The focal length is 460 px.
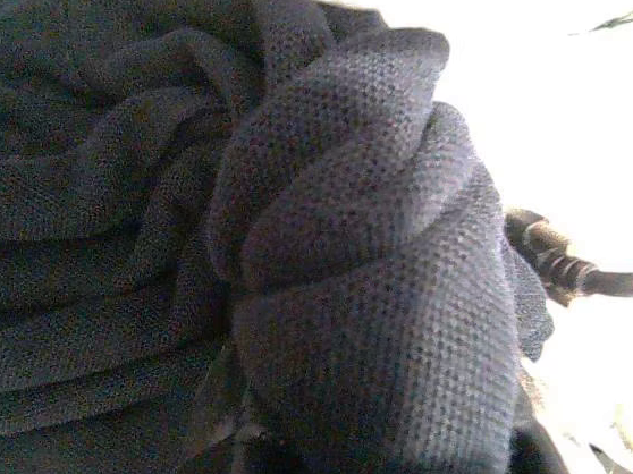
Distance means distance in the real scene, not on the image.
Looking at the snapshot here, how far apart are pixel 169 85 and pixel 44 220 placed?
0.106 ft

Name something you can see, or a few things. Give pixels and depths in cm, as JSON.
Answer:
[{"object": "dark knitted garment", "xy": [361, 297], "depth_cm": 5.0}]

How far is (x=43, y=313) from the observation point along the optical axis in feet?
0.278

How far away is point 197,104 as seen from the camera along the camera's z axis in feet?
0.255

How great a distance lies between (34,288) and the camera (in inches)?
3.30

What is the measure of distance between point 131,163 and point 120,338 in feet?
0.102

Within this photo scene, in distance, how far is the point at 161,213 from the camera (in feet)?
0.263

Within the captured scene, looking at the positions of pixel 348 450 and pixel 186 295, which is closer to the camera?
pixel 348 450

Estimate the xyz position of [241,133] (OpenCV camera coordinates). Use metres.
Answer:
(-0.009, -0.013, 0.057)

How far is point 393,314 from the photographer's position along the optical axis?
0.050 meters

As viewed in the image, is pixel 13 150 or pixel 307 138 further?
pixel 13 150

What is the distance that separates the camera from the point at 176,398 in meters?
0.086

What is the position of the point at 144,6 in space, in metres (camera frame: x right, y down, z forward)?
(-0.033, -0.044, 0.088)

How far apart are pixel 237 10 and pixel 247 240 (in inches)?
1.58

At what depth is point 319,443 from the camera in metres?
0.053

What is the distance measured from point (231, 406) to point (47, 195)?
0.163ft

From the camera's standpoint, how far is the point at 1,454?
0.089 meters
